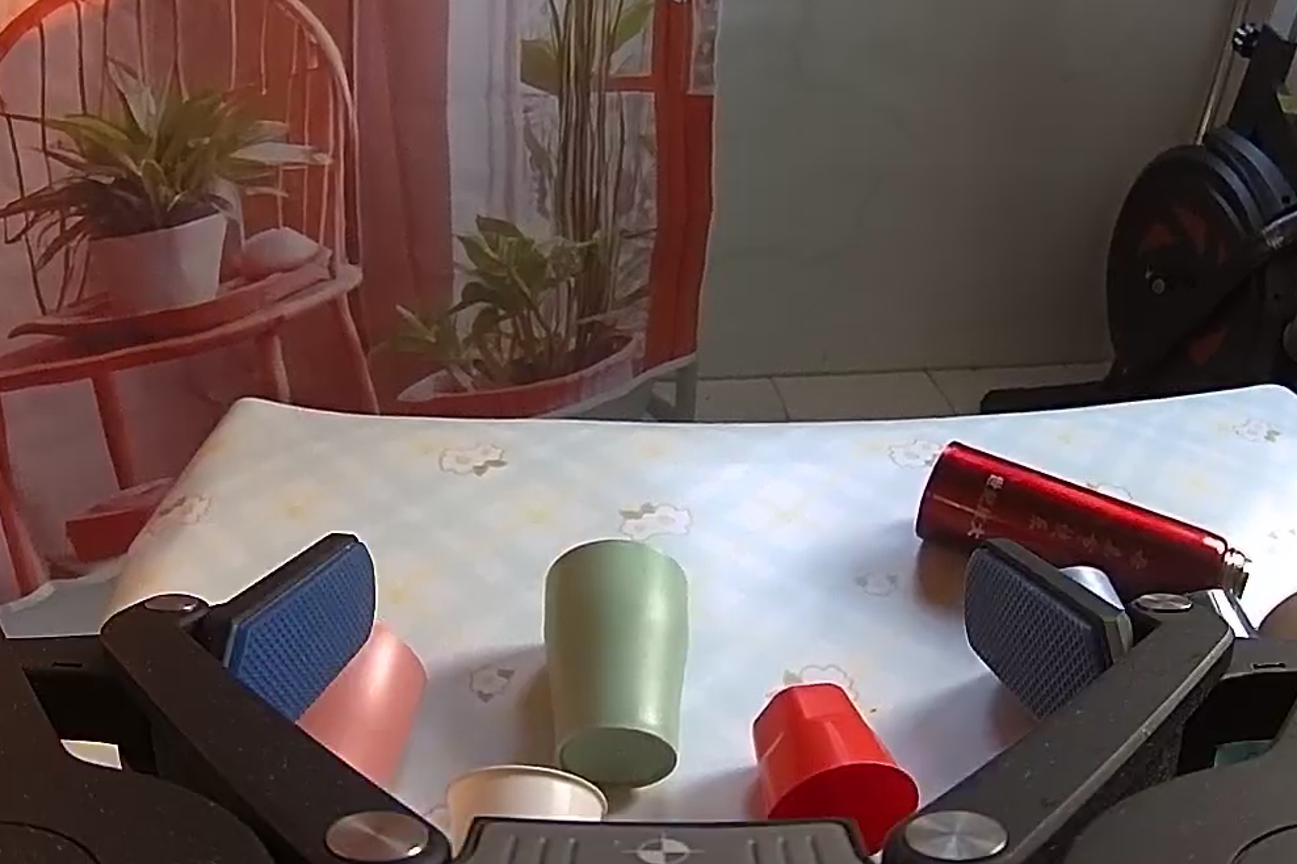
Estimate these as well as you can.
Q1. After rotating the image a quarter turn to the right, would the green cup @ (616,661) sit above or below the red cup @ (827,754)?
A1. Above.

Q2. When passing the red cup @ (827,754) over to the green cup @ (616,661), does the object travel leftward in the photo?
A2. Yes.

